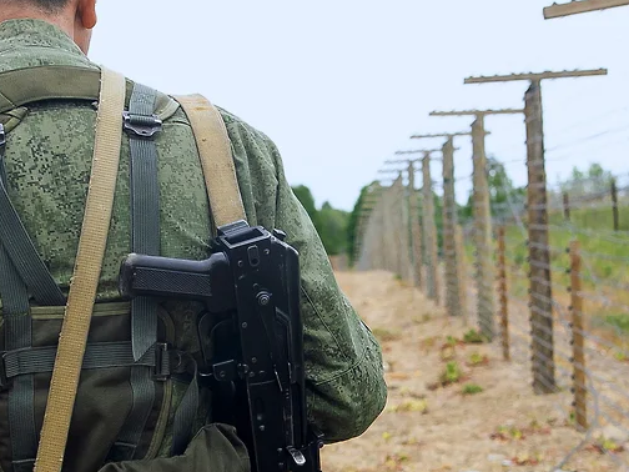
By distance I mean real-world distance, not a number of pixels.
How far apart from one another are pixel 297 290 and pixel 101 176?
0.35 meters

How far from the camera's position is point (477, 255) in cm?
1066

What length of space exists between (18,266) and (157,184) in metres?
0.25

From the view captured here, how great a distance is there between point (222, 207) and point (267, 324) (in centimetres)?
20

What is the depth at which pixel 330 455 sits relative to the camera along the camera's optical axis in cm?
726

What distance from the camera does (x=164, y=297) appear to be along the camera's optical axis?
5.25 feet

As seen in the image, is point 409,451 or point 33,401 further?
point 409,451

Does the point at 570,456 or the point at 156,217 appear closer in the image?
the point at 156,217

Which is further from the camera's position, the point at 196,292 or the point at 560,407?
the point at 560,407

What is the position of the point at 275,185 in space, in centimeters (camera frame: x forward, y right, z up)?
(182, -7, 8)

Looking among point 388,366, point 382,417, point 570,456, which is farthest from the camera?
point 388,366

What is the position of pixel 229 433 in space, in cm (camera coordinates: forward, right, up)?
(166, -14, -32)

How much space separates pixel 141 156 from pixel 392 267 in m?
23.9

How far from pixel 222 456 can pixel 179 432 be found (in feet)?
0.29

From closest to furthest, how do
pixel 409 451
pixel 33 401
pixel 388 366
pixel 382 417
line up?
pixel 33 401 → pixel 409 451 → pixel 382 417 → pixel 388 366

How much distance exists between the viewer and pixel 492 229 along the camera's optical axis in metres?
11.9

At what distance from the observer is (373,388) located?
1824 millimetres

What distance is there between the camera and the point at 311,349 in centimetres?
176

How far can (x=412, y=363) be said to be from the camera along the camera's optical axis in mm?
10766

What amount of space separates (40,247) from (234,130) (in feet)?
1.29

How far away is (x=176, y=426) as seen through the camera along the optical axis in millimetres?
1647

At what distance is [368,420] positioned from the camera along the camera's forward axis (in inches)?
71.9

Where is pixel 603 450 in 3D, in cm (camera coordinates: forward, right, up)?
(615, 172, -128)
